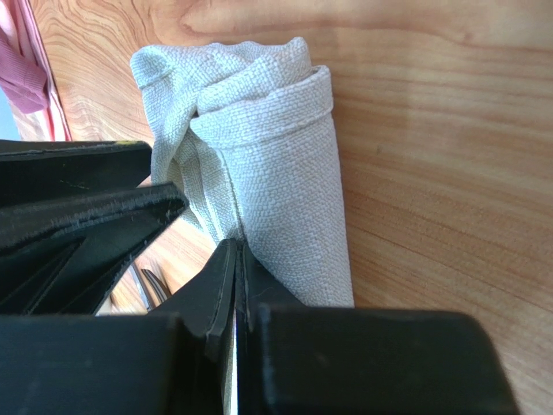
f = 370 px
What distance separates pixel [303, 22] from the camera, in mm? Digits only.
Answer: 104
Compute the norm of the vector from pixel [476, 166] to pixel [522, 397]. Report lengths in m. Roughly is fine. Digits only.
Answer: 0.06
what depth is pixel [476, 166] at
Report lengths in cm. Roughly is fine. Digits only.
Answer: 9
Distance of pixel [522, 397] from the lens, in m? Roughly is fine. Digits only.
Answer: 0.10
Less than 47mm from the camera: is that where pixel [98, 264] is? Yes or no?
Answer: No
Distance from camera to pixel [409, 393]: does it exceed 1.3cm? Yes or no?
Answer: Yes
